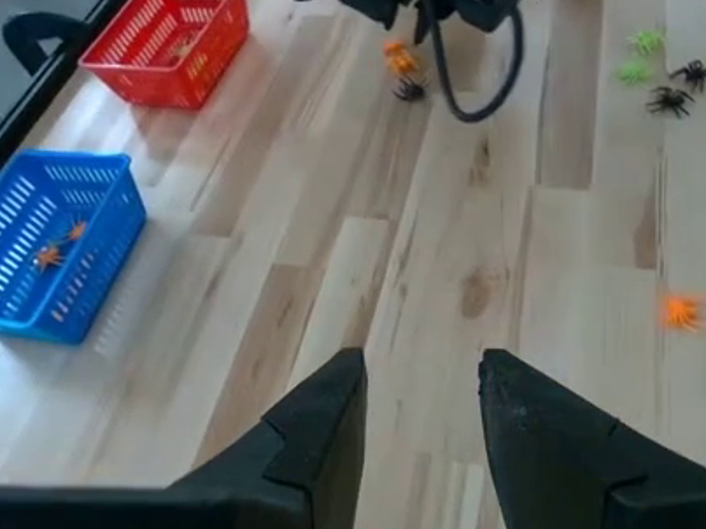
depth of the spot at column 177, row 317
In centimeters, please. Roughly is fine. Don't use digits.
Forty-two centimetres.

Say the depth of the spot at column 517, row 58. In centimeters, please. Roughly is fine. Don't use digits.
Forty-nine centimetres.

Estimate depth: the spot at column 221, row 331. In centimeters, please. Roughly is fine. Don't use digits.
Forty centimetres.

